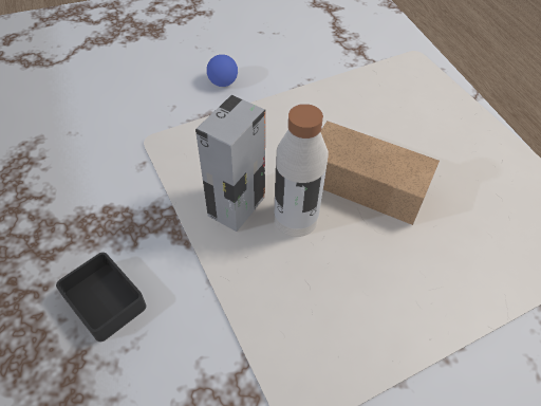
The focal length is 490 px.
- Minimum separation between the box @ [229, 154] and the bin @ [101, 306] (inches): 4.3
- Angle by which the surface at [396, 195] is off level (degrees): 89
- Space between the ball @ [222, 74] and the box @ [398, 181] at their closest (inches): 6.3
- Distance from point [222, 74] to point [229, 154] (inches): 9.9
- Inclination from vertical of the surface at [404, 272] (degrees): 90
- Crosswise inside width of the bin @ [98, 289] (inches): 2.0
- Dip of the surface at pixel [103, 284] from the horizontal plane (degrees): 0
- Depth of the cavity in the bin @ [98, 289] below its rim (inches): 0.8
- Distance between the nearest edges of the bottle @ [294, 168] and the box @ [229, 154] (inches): 0.8
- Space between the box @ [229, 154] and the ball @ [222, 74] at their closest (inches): 6.5
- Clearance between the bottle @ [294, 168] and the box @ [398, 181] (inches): 1.1
